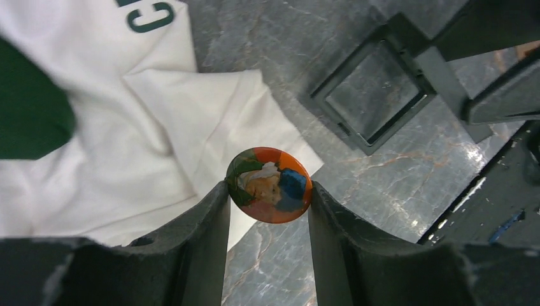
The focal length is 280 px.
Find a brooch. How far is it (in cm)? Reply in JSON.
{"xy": [269, 185], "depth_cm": 13.3}
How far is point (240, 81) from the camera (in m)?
0.181
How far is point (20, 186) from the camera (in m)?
0.171
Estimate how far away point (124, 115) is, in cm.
16.2
